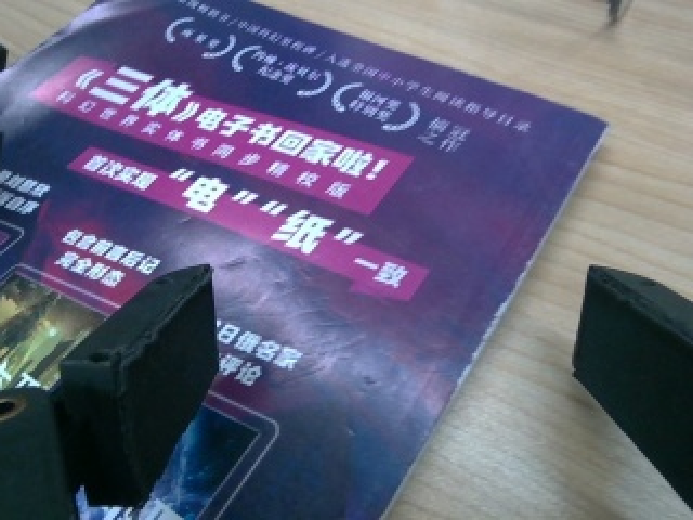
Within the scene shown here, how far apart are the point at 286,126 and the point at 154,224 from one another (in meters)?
0.048

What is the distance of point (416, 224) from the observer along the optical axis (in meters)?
0.120

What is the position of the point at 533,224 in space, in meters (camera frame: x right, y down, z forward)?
(0.047, -0.009, 0.117)

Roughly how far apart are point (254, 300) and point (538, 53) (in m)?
0.130

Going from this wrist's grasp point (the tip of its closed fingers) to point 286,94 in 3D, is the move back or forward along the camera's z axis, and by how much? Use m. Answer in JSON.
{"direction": "forward", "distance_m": 0.039}

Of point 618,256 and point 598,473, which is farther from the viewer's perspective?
point 618,256

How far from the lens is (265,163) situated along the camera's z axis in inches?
5.38

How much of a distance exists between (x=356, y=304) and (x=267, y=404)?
0.030 metres

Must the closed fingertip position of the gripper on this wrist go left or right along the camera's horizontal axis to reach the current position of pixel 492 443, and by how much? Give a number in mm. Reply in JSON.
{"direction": "right", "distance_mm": 21}

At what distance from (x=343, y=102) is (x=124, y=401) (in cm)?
11.2

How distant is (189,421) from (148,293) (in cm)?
2.2

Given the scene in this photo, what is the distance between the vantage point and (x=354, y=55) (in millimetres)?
158

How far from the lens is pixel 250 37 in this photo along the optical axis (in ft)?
0.557

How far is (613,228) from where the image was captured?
0.124m

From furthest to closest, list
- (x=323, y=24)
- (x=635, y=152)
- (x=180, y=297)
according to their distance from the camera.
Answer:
(x=323, y=24)
(x=635, y=152)
(x=180, y=297)

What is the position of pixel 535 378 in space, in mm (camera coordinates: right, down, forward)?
(43, 27, 107)

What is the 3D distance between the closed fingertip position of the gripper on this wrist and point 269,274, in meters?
0.030

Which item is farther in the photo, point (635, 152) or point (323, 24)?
point (323, 24)

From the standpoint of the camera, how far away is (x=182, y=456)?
0.097 m

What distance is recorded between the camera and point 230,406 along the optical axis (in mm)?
102

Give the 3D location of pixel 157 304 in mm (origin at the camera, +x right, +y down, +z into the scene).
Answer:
(-30, 7, 75)

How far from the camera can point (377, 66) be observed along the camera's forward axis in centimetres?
15.4

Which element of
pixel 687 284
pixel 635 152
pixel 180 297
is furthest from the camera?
pixel 635 152

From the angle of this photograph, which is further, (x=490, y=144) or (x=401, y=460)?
(x=490, y=144)

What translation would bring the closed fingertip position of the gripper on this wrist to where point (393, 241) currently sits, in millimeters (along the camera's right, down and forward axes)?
(1, -11, 6)

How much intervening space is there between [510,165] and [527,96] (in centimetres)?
2.9

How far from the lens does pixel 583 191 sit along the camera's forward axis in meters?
0.131
